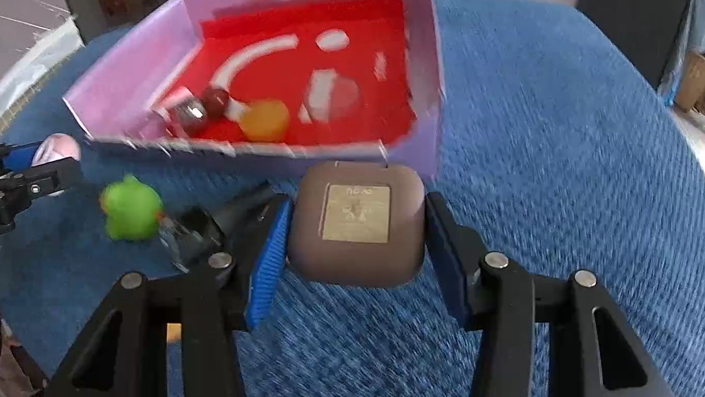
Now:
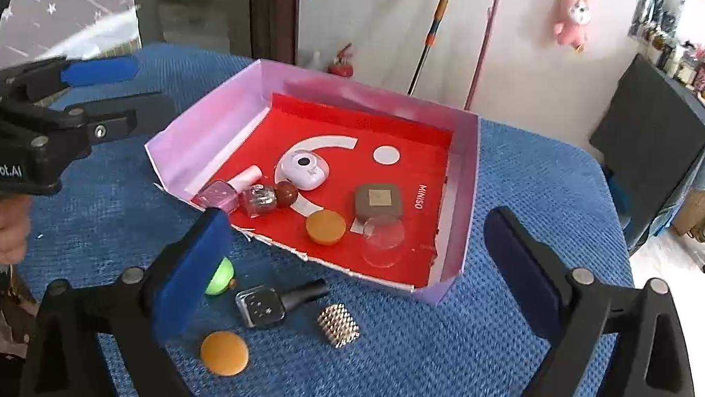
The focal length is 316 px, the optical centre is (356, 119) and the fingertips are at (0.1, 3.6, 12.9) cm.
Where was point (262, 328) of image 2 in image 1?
[195, 260]
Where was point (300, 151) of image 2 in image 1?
[235, 63]
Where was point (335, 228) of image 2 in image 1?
[275, 116]
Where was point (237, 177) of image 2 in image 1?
[163, 102]
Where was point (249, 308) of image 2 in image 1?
[176, 239]
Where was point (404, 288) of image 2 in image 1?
[373, 152]
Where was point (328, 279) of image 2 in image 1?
[272, 178]
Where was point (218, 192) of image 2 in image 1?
[141, 121]
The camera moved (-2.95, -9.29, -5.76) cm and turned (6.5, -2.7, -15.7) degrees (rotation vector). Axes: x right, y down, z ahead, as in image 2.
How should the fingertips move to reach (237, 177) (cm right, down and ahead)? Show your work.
In image 1: (163, 102)
Lens distortion: too large to triangulate
Depth by eye ≈ 31.8 cm
Right of the camera ≈ -12.7 cm
Down from the camera ≈ 6.2 cm
Offset = (right, down, depth) − fingertips = (-12.7, 6.2, 31.8) − (0.1, 3.6, 12.9) = (-12.8, 2.6, 18.9) cm
Would closing now pinch that exact spot? no
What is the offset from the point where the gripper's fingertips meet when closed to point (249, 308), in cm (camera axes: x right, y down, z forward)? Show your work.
In image 1: (176, 239)
Lens distortion: too large to triangulate
Depth by eye ≈ 20.6 cm
Right of the camera ≈ -8.4 cm
Down from the camera ≈ 14.8 cm
Offset = (right, down, depth) − fingertips = (-8.4, 14.8, 20.6) − (0.1, 3.6, 12.9) = (-8.5, 11.2, 7.7) cm
Would closing now pinch that exact spot? no
